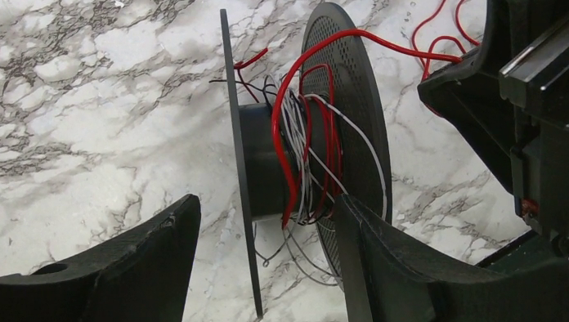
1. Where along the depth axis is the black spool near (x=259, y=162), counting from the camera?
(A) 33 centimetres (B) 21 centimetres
(B) 21 centimetres
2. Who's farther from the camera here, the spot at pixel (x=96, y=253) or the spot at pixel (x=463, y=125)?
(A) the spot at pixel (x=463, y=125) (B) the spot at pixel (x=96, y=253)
(A) the spot at pixel (x=463, y=125)
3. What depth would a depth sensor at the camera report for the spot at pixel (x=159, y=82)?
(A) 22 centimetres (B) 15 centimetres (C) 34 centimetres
(C) 34 centimetres
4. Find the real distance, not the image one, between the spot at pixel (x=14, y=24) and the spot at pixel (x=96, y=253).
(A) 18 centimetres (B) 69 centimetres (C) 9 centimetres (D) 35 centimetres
(D) 35 centimetres
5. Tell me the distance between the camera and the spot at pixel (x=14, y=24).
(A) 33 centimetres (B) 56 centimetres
(A) 33 centimetres
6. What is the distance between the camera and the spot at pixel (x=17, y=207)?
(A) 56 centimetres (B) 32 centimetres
(B) 32 centimetres
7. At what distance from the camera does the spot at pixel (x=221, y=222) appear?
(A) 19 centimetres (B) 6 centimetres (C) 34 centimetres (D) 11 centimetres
(C) 34 centimetres
